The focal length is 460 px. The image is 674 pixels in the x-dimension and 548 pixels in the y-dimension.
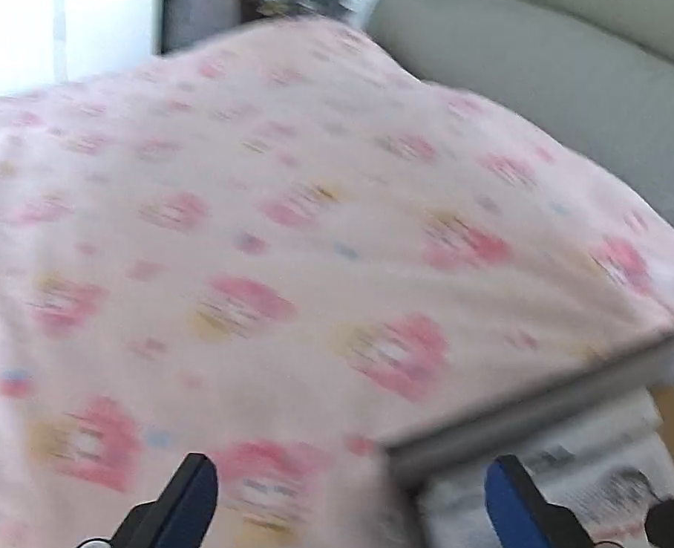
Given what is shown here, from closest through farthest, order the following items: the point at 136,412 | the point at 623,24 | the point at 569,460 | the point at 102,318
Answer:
the point at 569,460 < the point at 136,412 < the point at 102,318 < the point at 623,24

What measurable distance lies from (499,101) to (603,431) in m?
0.66

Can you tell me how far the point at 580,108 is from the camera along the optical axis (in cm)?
59.7

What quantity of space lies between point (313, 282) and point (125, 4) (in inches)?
63.57

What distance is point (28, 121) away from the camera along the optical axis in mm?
729

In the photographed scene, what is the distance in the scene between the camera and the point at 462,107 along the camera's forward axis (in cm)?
73.8

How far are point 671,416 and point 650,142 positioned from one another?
39.2 cm

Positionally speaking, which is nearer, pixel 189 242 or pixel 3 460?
pixel 3 460

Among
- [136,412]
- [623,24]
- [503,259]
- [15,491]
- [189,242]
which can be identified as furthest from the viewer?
[623,24]

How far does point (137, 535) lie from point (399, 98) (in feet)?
2.68

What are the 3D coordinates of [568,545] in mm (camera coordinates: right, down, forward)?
(46, 52, 69)

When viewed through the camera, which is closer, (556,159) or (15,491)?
(15,491)

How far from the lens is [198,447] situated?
12.78 inches

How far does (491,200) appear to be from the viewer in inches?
21.42

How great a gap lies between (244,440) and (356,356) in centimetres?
12.1

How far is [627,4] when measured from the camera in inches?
21.27

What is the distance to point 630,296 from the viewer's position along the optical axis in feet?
1.40

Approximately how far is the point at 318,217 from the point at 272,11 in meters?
1.57

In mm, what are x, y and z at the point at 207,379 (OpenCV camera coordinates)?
(-112, 89, 375)

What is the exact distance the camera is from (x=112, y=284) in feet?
1.48

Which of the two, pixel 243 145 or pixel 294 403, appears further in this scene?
pixel 243 145

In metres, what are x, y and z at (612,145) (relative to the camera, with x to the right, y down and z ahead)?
(0.387, -0.198, 0.548)

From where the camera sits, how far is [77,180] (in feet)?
2.00
